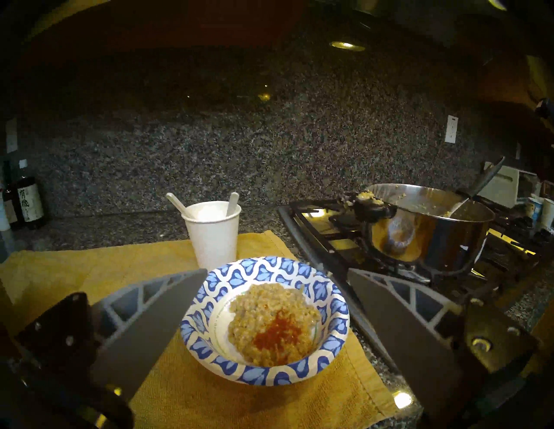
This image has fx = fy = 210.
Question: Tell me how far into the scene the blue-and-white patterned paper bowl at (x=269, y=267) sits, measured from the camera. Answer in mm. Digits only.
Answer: 304

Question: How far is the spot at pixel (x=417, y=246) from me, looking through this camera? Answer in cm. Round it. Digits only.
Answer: 26

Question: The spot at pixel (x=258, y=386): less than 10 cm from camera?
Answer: No

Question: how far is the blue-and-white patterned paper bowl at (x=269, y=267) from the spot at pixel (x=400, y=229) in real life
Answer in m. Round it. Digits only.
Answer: 0.19

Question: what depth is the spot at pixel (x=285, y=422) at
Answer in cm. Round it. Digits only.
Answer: 14

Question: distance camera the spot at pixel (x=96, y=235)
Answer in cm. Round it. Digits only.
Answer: 46

